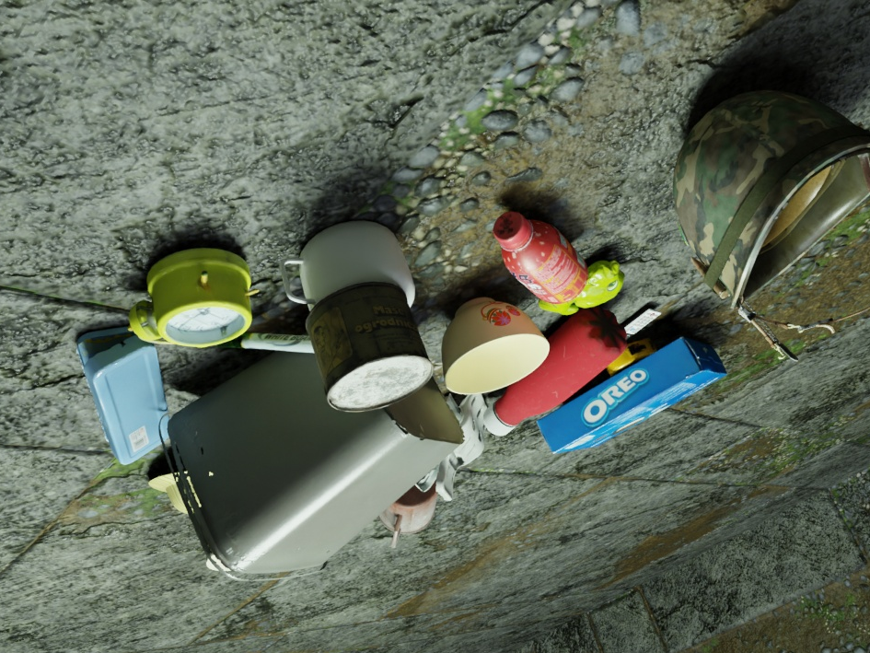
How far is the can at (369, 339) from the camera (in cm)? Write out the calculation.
Endpoints: (349, 286), (388, 405)
Physical size: about 10.5 cm
Size in the image = sqrt((388 - 349)^2 + (405 - 286)^2) = 125 px
Focal length: about 840 px
Distance = focal length * physical size / size in the image = 840 * 10.5 / 125 = 70.6 cm
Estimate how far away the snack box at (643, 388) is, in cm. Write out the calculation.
Endpoints: (547, 445), (715, 350)
Physical size: about 27.4 cm
Size in the image = sqrt((715 - 547)^2 + (445 - 350)^2) = 193 px
Distance = focal length * physical size / size in the image = 840 * 27.4 / 193 = 119.3 cm
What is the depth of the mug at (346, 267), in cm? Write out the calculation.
Endpoints: (280, 263), (409, 266)
Physical size: about 11.3 cm
Size in the image = sqrt((409 - 280)^2 + (266 - 263)^2) = 129 px
Distance = focal length * physical size / size in the image = 840 * 11.3 / 129 = 73.6 cm
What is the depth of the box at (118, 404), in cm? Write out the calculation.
Endpoints: (107, 328), (149, 452)
Physical size: about 12.7 cm
Size in the image = sqrt((149 - 107)^2 + (452 - 328)^2) = 131 px
Distance = focal length * physical size / size in the image = 840 * 12.7 / 131 = 81.4 cm
